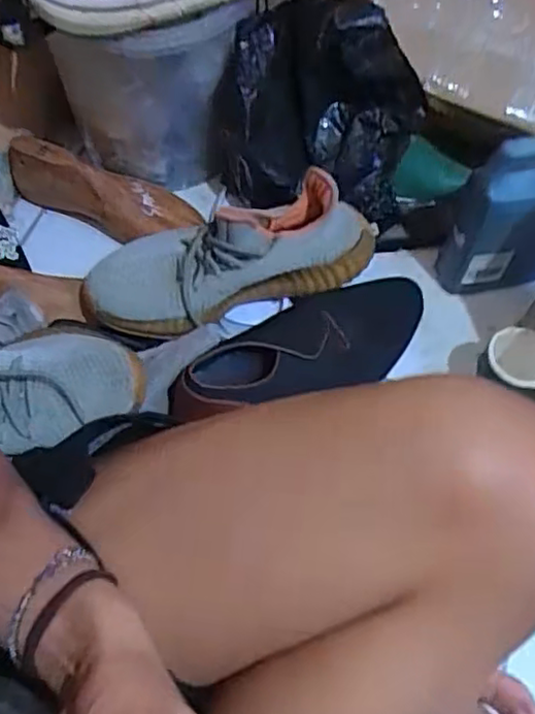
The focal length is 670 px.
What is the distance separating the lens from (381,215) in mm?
807

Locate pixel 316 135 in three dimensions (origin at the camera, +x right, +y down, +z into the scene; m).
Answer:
(0.055, -0.246, 0.745)

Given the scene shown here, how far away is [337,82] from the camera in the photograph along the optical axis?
70.5 cm

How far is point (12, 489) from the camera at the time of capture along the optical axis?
14.58 inches

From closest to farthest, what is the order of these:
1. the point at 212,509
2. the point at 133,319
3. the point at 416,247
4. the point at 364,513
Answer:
1. the point at 364,513
2. the point at 212,509
3. the point at 133,319
4. the point at 416,247

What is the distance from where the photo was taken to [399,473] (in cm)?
28.4

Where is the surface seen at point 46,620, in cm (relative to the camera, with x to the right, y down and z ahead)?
(-10.3, 12.2, 30.9)

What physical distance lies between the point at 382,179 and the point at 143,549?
0.58m

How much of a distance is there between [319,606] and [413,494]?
0.07m

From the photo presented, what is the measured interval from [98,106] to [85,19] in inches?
6.06

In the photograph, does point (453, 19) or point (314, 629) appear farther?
point (453, 19)

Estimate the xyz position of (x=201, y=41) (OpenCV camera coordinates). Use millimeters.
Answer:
(-65, -309, 651)

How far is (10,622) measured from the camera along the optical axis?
0.32m

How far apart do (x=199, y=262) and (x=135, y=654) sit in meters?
0.45

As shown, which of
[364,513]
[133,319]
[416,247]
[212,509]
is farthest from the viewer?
[416,247]

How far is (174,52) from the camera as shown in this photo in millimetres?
638

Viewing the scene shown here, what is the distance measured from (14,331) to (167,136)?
0.928 feet

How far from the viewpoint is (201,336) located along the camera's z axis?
0.61 m

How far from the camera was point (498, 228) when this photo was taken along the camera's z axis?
0.68m

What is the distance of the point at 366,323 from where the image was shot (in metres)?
0.71

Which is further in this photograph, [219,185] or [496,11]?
[219,185]

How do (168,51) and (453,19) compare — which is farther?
(453,19)

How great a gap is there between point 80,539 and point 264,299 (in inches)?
16.25
